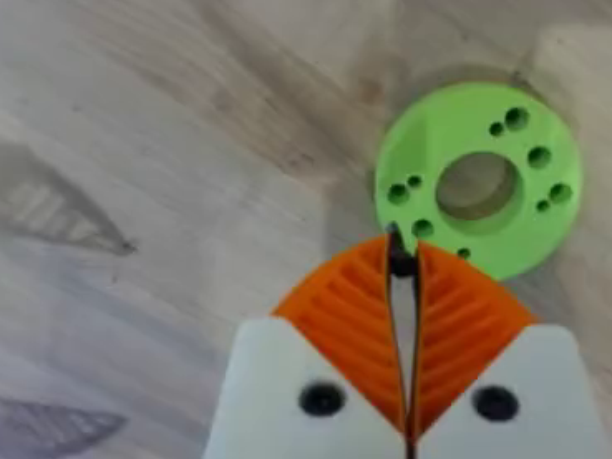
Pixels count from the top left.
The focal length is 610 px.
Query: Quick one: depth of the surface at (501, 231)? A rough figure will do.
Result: About 26 centimetres.
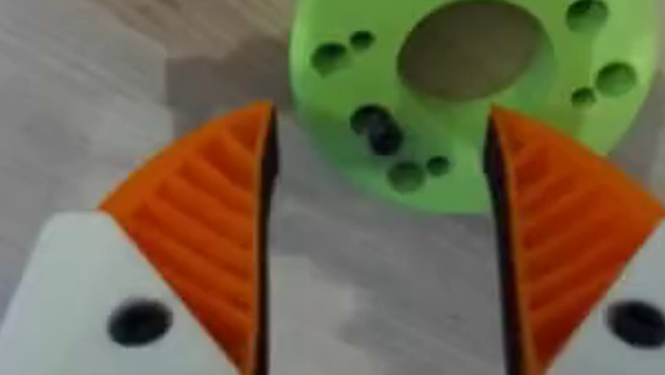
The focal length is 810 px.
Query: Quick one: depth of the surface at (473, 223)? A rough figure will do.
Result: About 24 centimetres.
